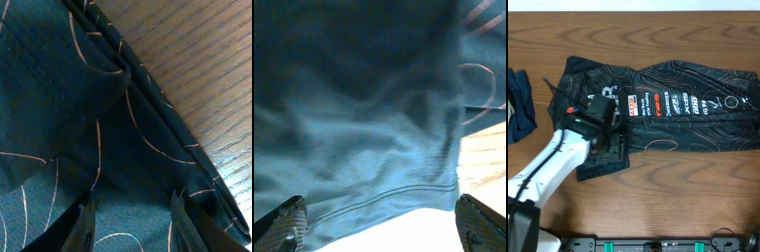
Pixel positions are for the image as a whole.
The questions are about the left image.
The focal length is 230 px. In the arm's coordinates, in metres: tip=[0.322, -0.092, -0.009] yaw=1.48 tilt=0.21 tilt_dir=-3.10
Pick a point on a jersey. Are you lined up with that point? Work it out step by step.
Jersey: pixel (36, 91)
Where the gripper would land: (131, 205)
Offset right in the image ≈ -0.037 m
Offset up in the image ≈ 0.048 m
Image right, in the arm's axes = (cos(yaw), sin(yaw)) = (cos(1.48), sin(1.48)) = (0.091, 0.996)
Image up, in the arm's axes = (-sin(yaw), cos(yaw)) = (-0.996, 0.091)
Move = offset right × image right + offset up × image up = -0.037 × (0.091, 0.996) + 0.048 × (-0.996, 0.091) = (-0.051, -0.032) m
Goal = tip + move = (0.322, -0.092) + (-0.051, -0.032) = (0.271, -0.124) m
Length of the move = √((-0.051)² + (-0.032)²) = 0.060 m
Lined up (within 0.02 m)? 0.060 ≥ 0.02, so no
